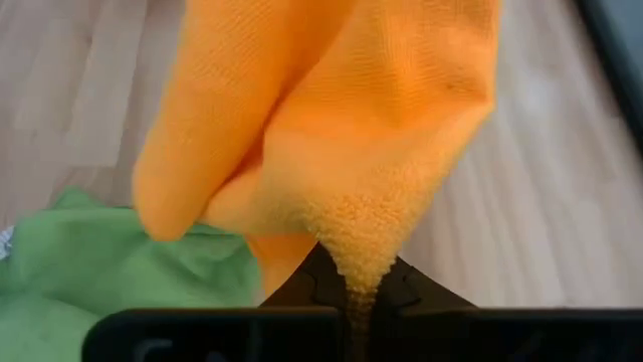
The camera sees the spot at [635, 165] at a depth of 0.344 m.
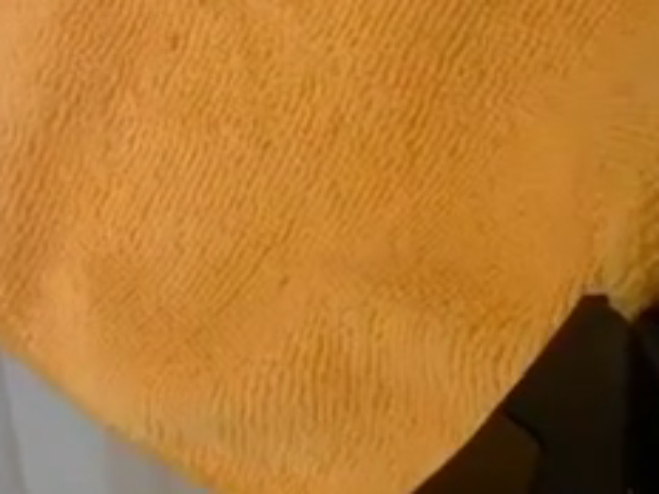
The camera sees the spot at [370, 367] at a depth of 0.162 m.
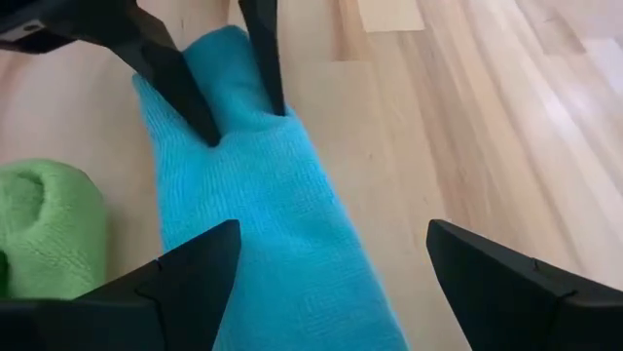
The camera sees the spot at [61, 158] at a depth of 0.163 m.
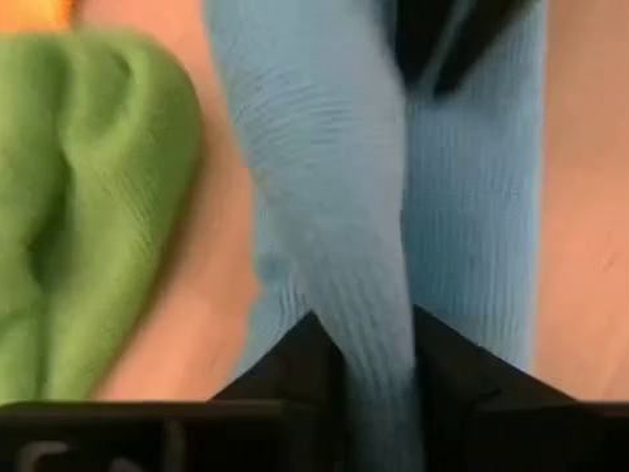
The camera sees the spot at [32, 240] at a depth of 0.119 m.
